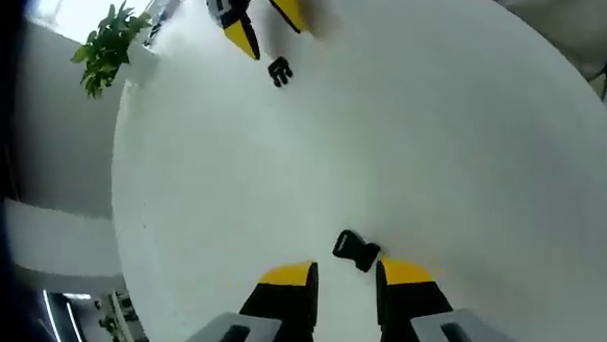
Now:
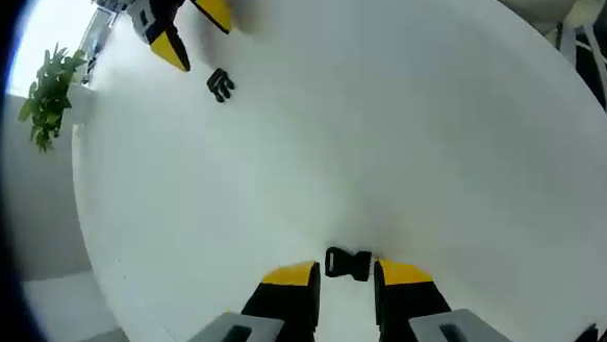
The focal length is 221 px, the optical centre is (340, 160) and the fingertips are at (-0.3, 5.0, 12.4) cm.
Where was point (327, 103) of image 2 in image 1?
[372, 106]
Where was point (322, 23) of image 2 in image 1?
[383, 37]
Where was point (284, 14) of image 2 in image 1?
[351, 23]
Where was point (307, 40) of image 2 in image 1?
[367, 49]
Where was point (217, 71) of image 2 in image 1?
[278, 59]
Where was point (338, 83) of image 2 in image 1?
[386, 91]
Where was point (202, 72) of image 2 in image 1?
[266, 58]
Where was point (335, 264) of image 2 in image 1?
[345, 246]
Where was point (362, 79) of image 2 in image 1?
[408, 91]
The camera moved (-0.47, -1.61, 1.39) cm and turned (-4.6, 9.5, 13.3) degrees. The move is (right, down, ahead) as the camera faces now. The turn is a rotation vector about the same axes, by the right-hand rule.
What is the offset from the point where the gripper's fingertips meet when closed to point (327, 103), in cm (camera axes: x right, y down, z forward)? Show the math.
Same point in image 1: (372, 106)
Lens distortion: small
With the camera's turn undone = (372, 106) rotated by (4.6, -9.5, -13.3) degrees = (320, 85)
Shift in y = 85 - 103 = -18 px
Pixels from centre = 85 - 160 = -75 px
Depth = (focal length · move down - pixels from centre · move ahead) / shift = (221 · (-1.61) - (-75) · 1.39) / (-18) = (-355.81 - (-104.25)) / (-18) = -251.56 / (-18) = 14.0 cm
Right of the camera = (x - centre x) · depth / focal length = (327 - 340) · 14.0 / 221 = -0.8 cm
Down from the camera = (y - centre y) · depth / focal length = (103 - 160) · 14.0 / 221 = -3.6 cm
Offset = (right, down, depth) - fingertips = (-0.8, -3.6, 14.0) - (-0.3, 5.0, 12.4) = (-0.5, -8.6, 1.6) cm
Between the fingers? no
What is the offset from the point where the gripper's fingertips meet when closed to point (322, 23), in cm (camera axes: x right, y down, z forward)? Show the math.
Same point in image 1: (383, 37)
Lens distortion: too large to triangulate
Estimated depth ≈ 14.9 cm
Right of the camera ≈ -1.4 cm
Down from the camera ≈ -10.8 cm
Offset = (right, down, depth) - fingertips = (-1.4, -10.8, 14.9) - (-0.3, 5.0, 12.4) = (-1.1, -15.8, 2.5) cm
Between the fingers? no
